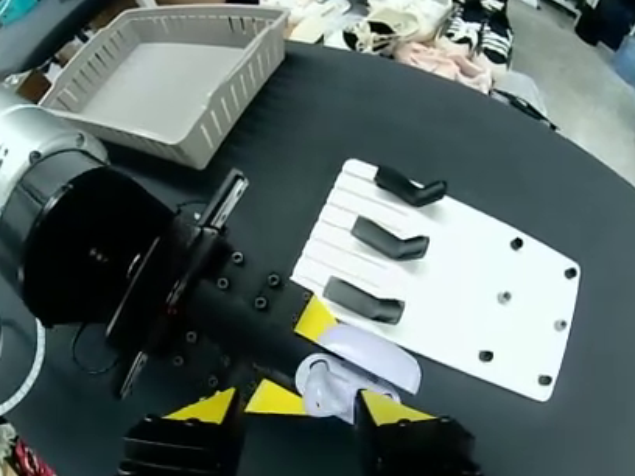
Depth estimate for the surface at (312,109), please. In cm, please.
Approximately 38 centimeters
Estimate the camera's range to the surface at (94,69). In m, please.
Approximately 0.41 meters
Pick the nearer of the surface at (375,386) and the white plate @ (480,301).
The surface at (375,386)
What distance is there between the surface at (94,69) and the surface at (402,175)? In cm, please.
Approximately 53 centimeters
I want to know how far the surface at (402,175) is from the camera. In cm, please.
Approximately 31 centimeters
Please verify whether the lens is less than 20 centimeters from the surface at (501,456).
No
